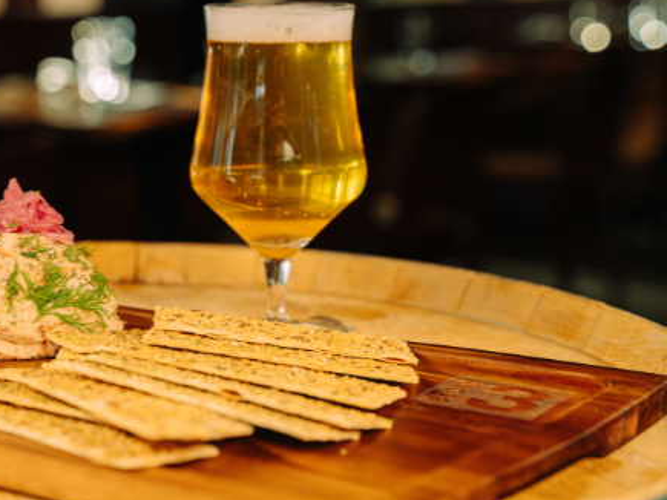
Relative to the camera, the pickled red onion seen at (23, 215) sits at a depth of 75 centimetres.
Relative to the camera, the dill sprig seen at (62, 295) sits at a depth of 72 centimetres.
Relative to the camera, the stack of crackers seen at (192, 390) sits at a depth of 63 centimetres.
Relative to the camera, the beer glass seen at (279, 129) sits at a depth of 76 centimetres.
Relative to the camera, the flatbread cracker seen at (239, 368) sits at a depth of 65 centimetres.
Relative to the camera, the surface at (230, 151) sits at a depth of 77 centimetres.
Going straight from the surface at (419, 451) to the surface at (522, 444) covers 4 centimetres.
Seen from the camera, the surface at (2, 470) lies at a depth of 60 centimetres.
